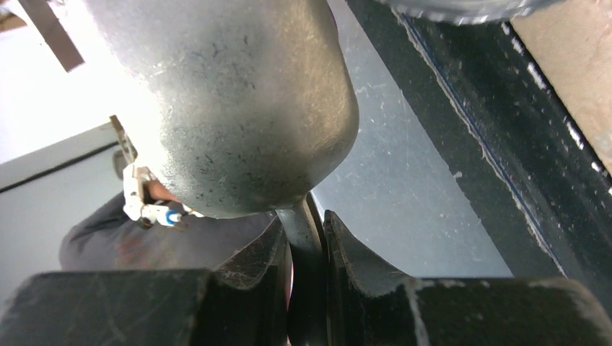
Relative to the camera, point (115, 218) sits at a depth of 95.1 cm.
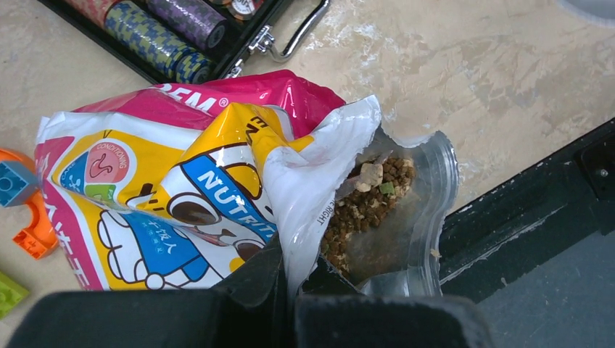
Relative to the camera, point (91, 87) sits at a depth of 32.8 cm.
